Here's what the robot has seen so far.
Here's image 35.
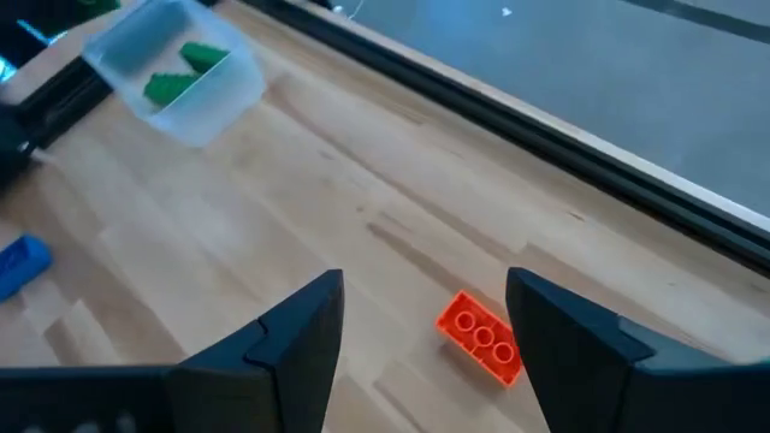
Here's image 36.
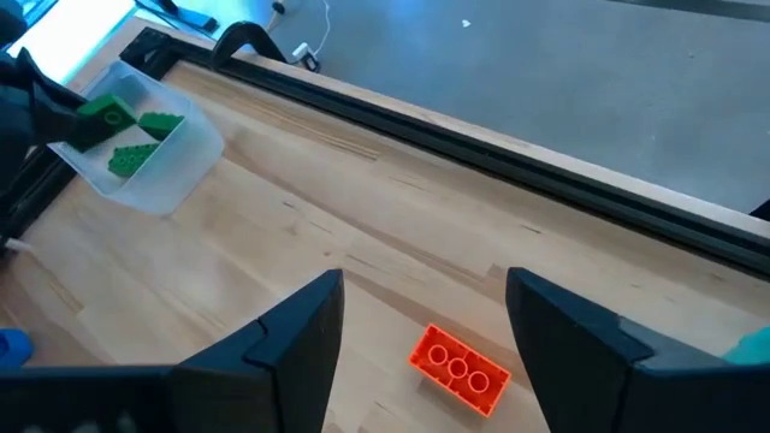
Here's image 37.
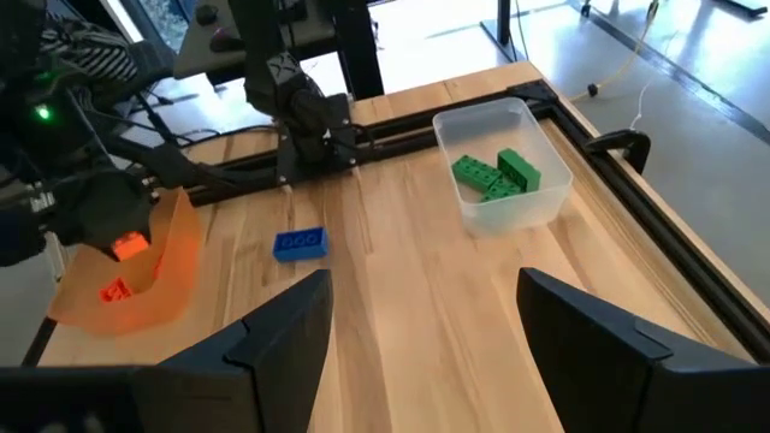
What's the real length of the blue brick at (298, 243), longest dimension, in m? approx. 0.071 metres
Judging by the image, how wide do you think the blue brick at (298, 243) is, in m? approx. 0.037 metres
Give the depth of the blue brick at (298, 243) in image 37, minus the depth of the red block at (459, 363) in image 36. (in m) 0.219 metres
